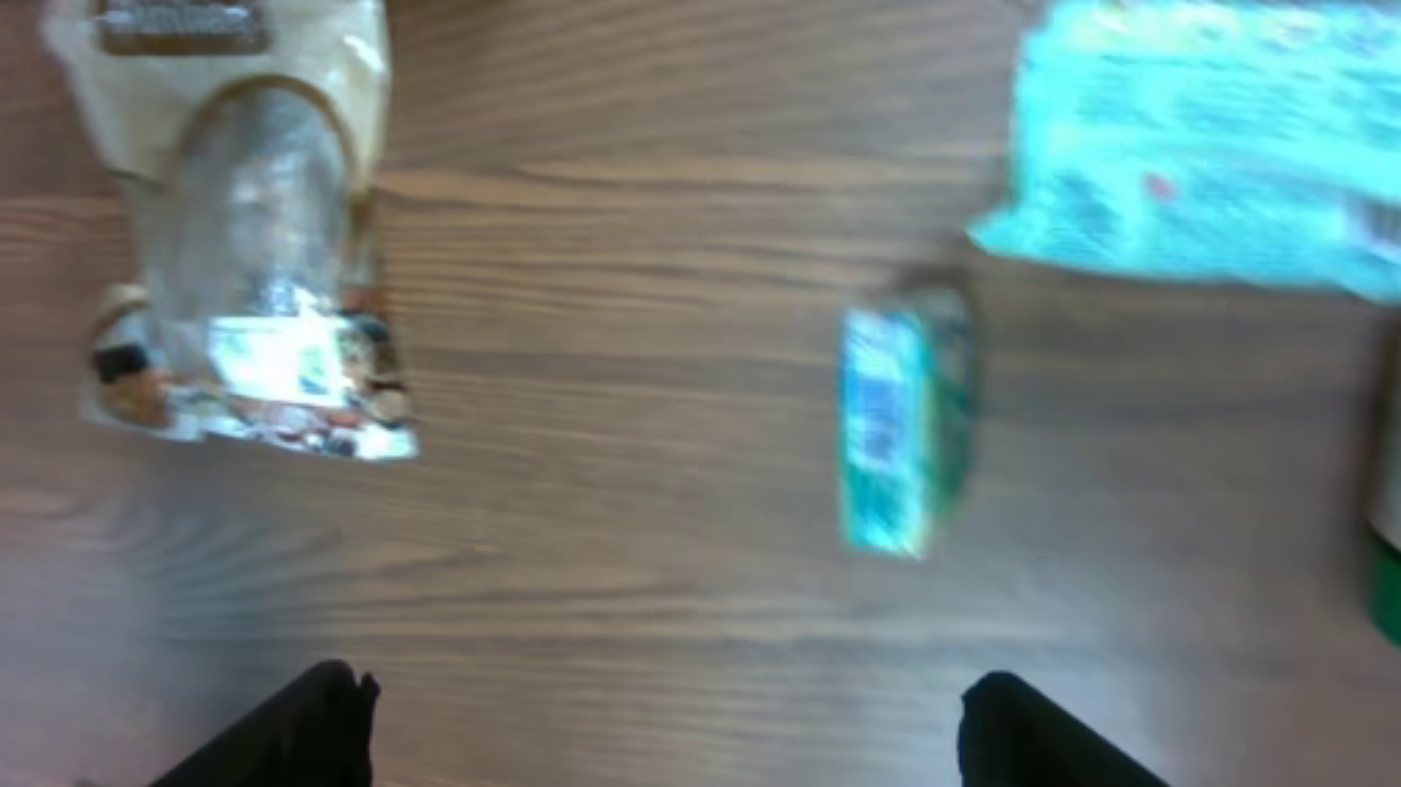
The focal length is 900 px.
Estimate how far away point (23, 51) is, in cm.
42.4
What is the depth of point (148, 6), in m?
0.342
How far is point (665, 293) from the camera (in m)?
0.331
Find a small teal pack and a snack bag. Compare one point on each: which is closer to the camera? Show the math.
Small teal pack: pixel (1274, 143), depth ≈ 23.2 cm
Snack bag: pixel (218, 43), depth ≈ 34.7 cm
Depths: 23.2 < 34.7
Closer to the camera: small teal pack
